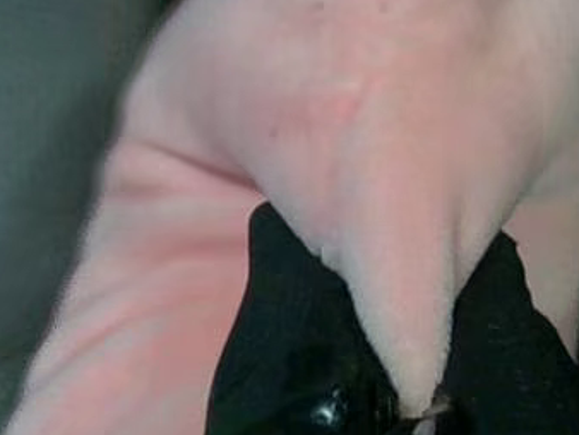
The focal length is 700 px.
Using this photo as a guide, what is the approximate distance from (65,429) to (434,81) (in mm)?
97

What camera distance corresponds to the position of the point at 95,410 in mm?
130

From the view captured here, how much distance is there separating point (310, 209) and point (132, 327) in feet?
0.252

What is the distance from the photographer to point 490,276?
0.067 meters

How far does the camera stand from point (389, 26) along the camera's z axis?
0.262ft

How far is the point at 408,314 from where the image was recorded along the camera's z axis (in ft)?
0.208

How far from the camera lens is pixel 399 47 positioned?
7.7 centimetres

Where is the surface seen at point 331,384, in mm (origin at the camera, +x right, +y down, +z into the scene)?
(4, 14, 59)

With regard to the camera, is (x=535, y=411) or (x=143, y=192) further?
(x=143, y=192)

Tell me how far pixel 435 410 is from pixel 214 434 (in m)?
0.020

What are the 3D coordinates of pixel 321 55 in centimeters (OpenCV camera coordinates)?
(0.4, -2.0, 8.3)

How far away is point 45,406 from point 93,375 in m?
0.015

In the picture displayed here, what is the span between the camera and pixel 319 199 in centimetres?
7.0

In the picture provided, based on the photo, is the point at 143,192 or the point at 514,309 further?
the point at 143,192

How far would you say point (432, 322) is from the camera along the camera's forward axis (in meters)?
0.063

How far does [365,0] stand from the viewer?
3.31 inches

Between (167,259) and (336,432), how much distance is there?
8.7cm

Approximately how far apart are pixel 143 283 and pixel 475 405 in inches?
3.74

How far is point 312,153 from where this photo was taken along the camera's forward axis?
0.074 meters

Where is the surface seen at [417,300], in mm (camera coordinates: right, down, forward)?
(12, 8, 64)
